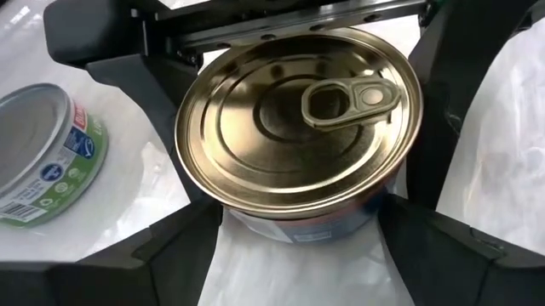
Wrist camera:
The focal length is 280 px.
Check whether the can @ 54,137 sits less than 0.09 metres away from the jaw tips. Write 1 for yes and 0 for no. 0
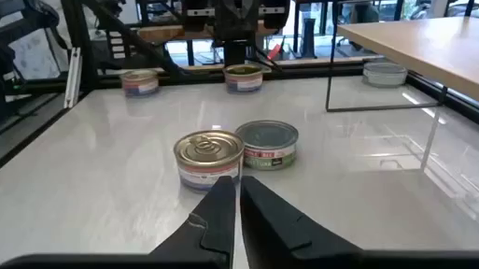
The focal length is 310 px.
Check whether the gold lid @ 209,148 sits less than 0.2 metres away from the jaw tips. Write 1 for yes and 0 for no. 0
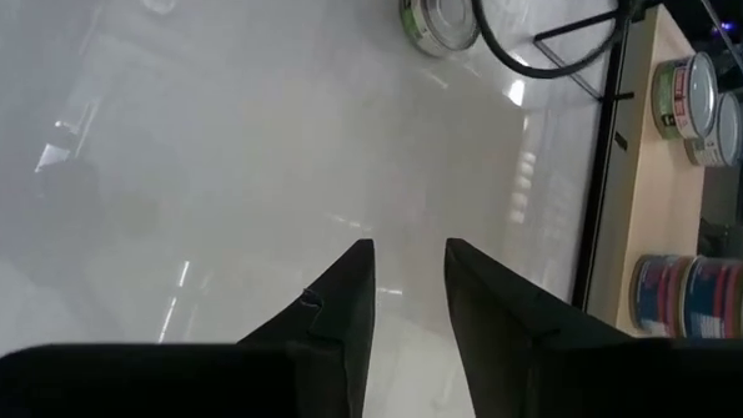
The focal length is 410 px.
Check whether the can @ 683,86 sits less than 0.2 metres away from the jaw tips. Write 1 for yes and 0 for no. 0
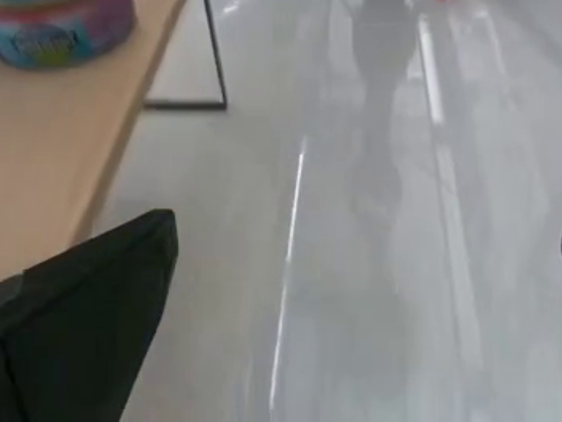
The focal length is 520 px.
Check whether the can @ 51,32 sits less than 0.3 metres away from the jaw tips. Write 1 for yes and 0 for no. 1
